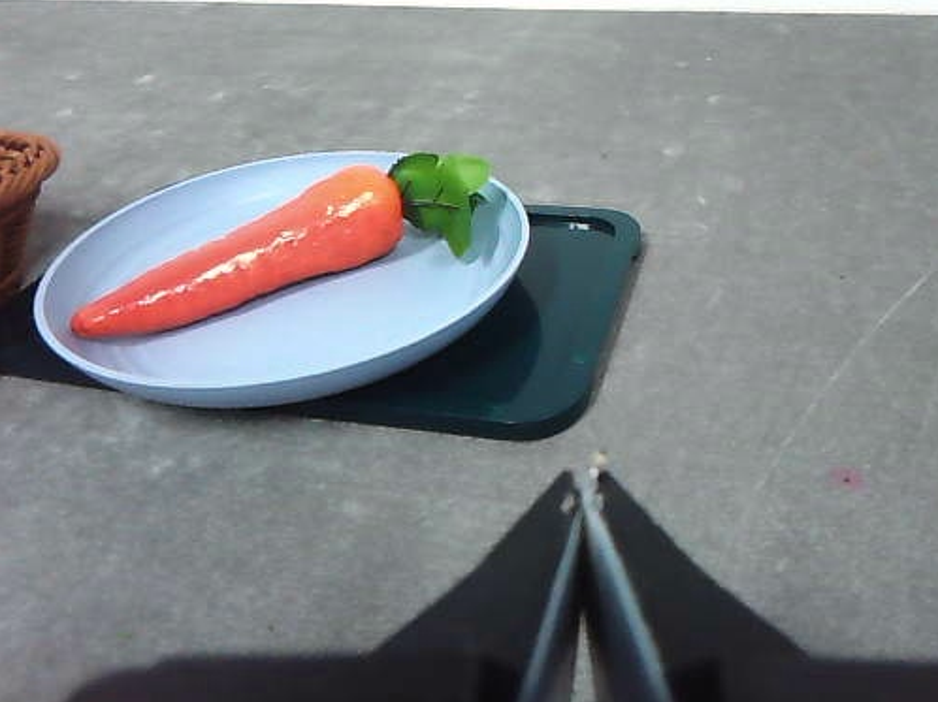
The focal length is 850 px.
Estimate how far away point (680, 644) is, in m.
0.080
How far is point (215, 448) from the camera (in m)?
0.311
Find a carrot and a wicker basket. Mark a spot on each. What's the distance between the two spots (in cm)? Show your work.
Carrot: at (339, 226), depth ~ 36.9 cm
Wicker basket: at (10, 162), depth ~ 38.6 cm
Gap across the image ~ 15.7 cm
Depth gap = 38.6 - 36.9 = 1.7 cm
Straight-line distance = sqrt(gap across the image**2 + depth gap**2) = sqrt(15.7**2 + 1.7**2) = 15.8 cm
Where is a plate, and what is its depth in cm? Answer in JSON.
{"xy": [336, 332], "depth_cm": 35.3}
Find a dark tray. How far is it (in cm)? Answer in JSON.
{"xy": [517, 379], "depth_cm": 32.6}
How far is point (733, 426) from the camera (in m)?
0.309
